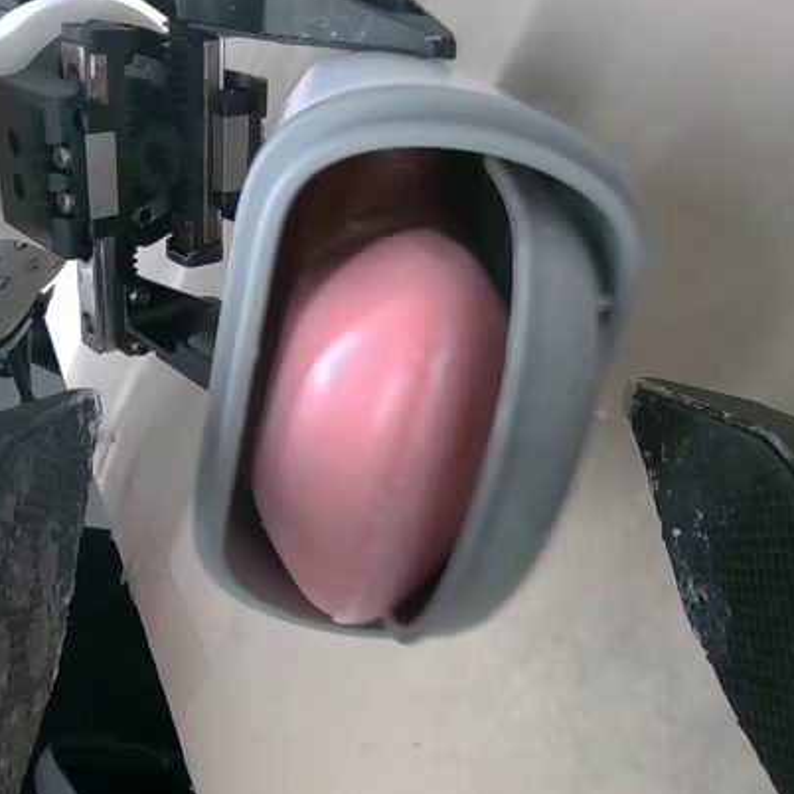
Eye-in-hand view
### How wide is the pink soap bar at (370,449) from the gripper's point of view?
Approx. 2.1 centimeters

